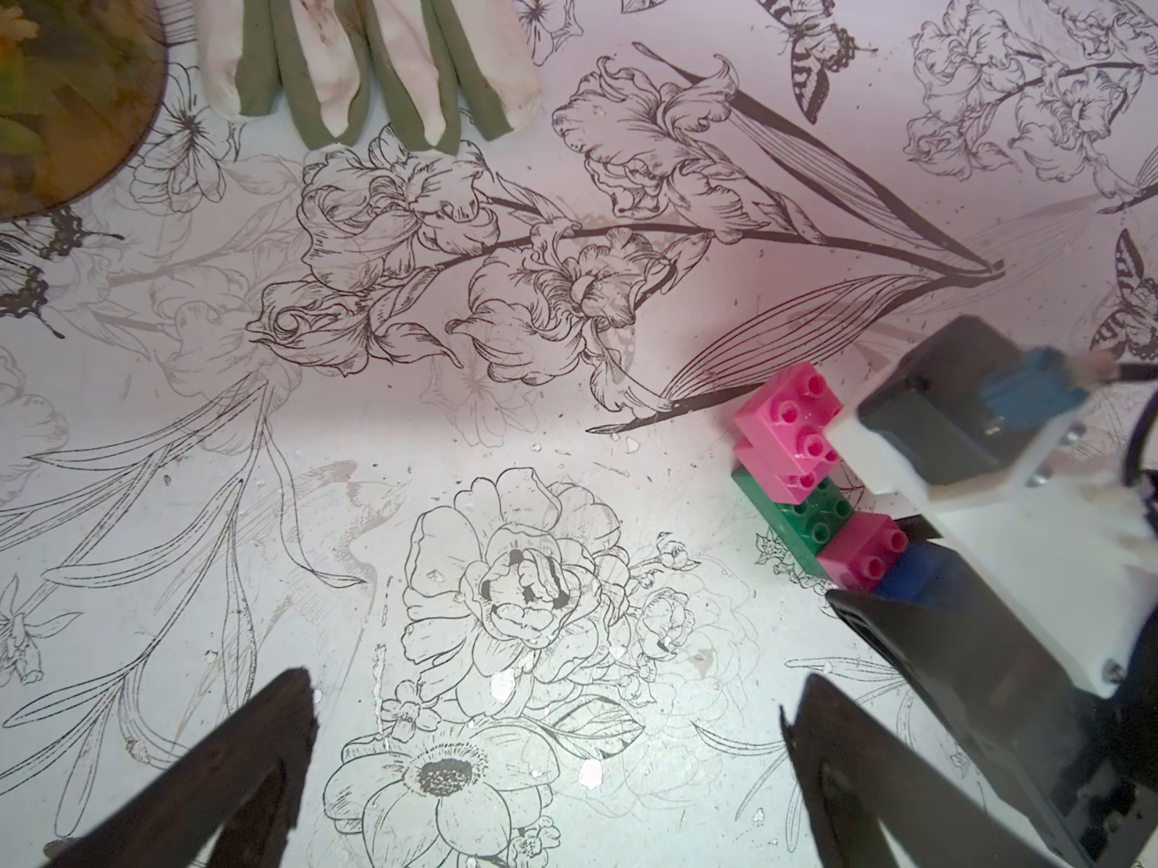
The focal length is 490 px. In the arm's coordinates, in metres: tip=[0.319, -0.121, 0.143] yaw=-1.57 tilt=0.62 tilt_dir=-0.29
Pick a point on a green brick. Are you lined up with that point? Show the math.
Green brick: at (745, 480)
Going straight down, the gripper lands at: (500, 580)
Gap right in the image ≈ 0.119 m
Gap up in the image ≈ 0.042 m
Image right, in the arm's axes = (cos(yaw), sin(yaw)) = (cos(-1.57), sin(-1.57)) = (0.001, -1.000)
Image up, in the arm's axes = (-sin(yaw), cos(yaw)) = (1.000, 0.001)
Move = gap right * image right + gap up * image up = 0.119 * (0.001, -1.000) + 0.042 * (1.000, 0.001) = (0.042, -0.119) m
New position = tip + move = (0.319, -0.121) + (0.042, -0.119) = (0.361, -0.240) m
Distance to move = sqrt(0.042^2 + (-0.119)^2) = 0.126 m
Lined up (within 0.02 m)? 0.126 >= 0.02, so no
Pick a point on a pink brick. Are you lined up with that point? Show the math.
Pink brick: at (865, 547)
Going straight down, the gripper lands at: (500, 580)
Gap right in the image ≈ 0.153 m
Gap up in the image ≈ 0.014 m
Image right, in the arm's axes = (cos(yaw), sin(yaw)) = (cos(-1.57), sin(-1.57)) = (0.001, -1.000)
Image up, in the arm's axes = (-sin(yaw), cos(yaw)) = (1.000, 0.001)
Move = gap right * image right + gap up * image up = 0.153 * (0.001, -1.000) + 0.014 * (1.000, 0.001) = (0.014, -0.153) m
New position = tip + move = (0.319, -0.121) + (0.014, -0.153) = (0.333, -0.274) m
Distance to move = sqrt(0.014^2 + (-0.153)^2) = 0.154 m
Lined up (within 0.02 m)? 0.154 >= 0.02, so no
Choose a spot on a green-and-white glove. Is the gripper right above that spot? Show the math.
Green-and-white glove: at (320, 34)
Going straight down, the gripper lands at: (500, 580)
Gap right in the image ≈ -0.084 m
Gap up in the image ≈ 0.229 m
Image right, in the arm's axes = (cos(yaw), sin(yaw)) = (cos(-1.57), sin(-1.57)) = (0.001, -1.000)
Image up, in the arm's axes = (-sin(yaw), cos(yaw)) = (1.000, 0.001)
Move = gap right * image right + gap up * image up = -0.084 * (0.001, -1.000) + 0.229 * (1.000, 0.001) = (0.229, 0.084) m
New position = tip + move = (0.319, -0.121) + (0.229, 0.084) = (0.548, -0.037) m
Distance to move = sqrt(0.229^2 + 0.084^2) = 0.244 m
Lined up (within 0.02 m)? 0.244 >= 0.02, so no
